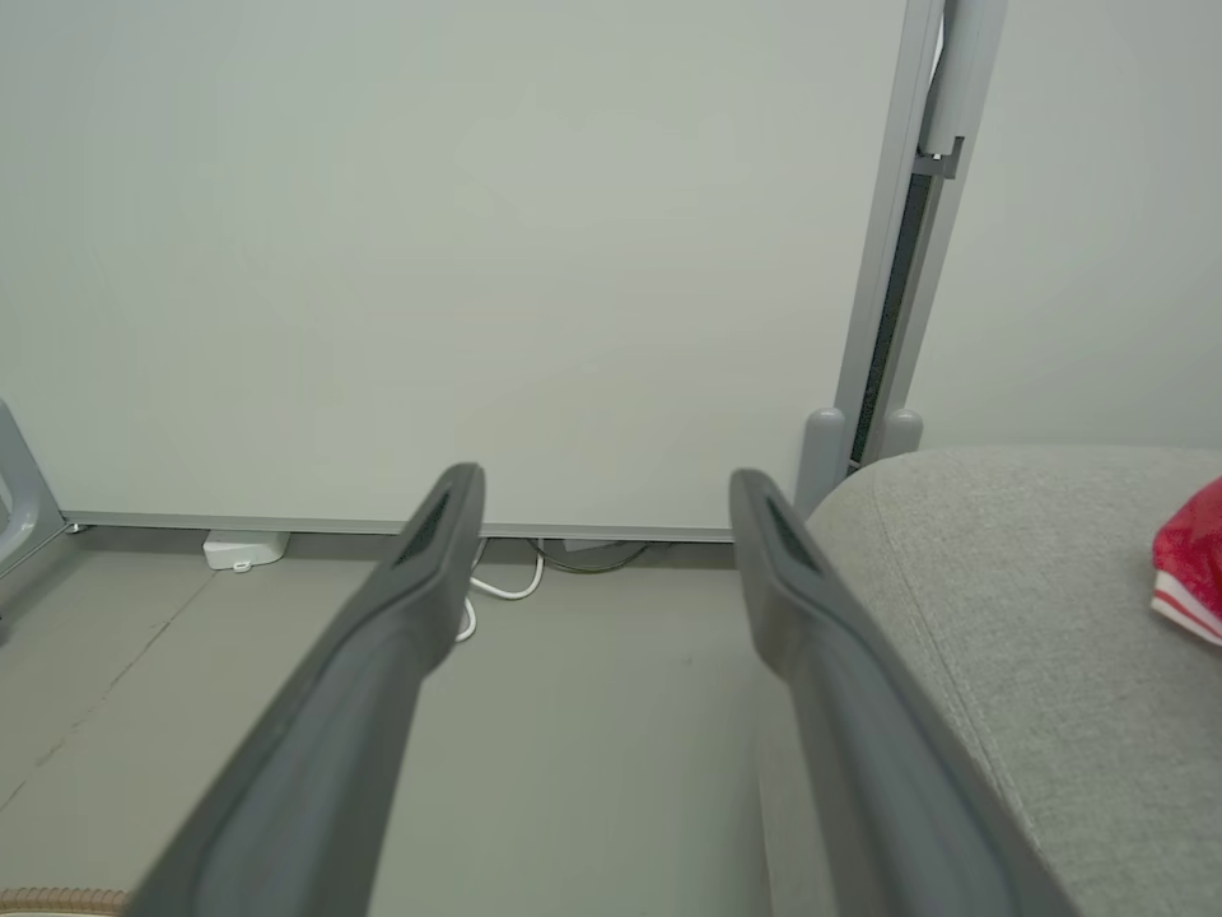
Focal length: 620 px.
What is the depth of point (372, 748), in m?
0.066
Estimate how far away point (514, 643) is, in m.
0.689
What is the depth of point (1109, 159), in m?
0.511
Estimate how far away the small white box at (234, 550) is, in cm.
75.5
